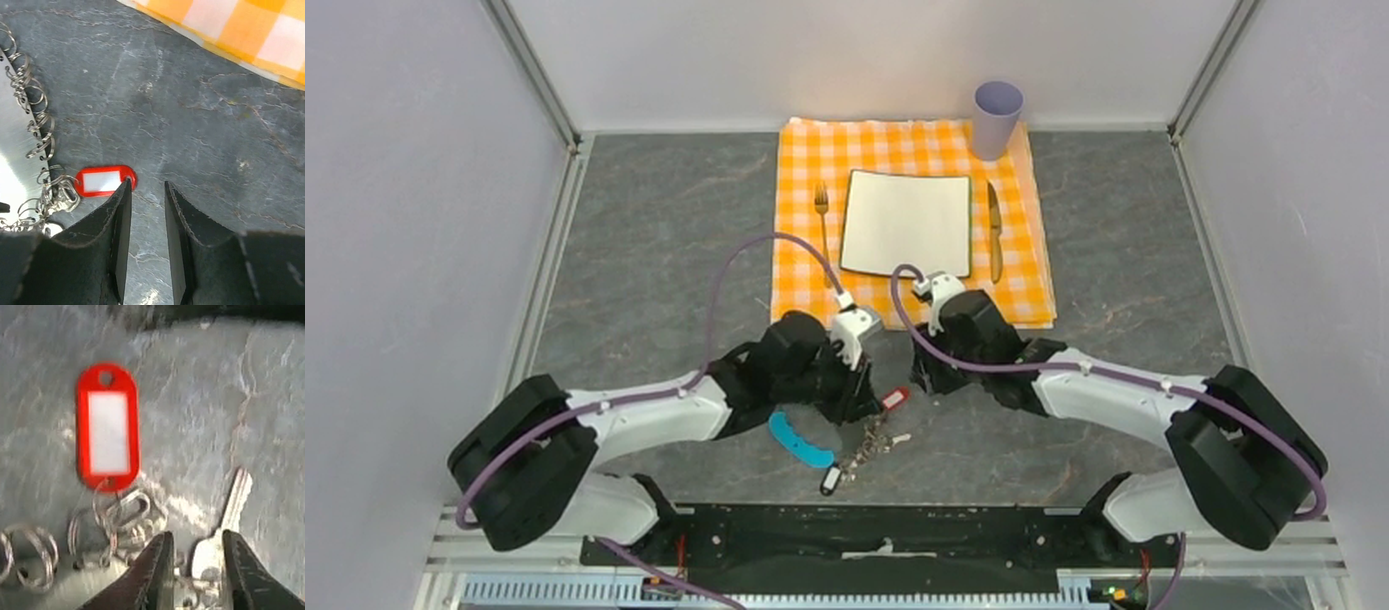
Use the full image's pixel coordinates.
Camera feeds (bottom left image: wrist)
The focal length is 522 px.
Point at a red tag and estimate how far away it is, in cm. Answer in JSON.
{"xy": [106, 424], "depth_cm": 19.4}
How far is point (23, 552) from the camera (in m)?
0.183
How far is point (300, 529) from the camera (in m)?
0.231
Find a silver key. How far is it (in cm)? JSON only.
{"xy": [229, 500], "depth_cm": 21.7}
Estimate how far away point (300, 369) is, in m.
0.234
